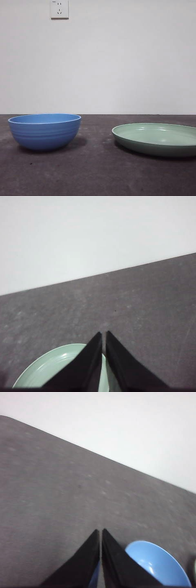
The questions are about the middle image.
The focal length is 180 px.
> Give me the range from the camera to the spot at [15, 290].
87.8 centimeters
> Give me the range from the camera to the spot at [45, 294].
76.8 centimeters
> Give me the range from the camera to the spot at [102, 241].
71.9 centimeters
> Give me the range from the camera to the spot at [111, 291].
63.8 centimeters
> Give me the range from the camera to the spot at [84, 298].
65.1 centimeters
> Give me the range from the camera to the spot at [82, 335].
48.7 centimeters
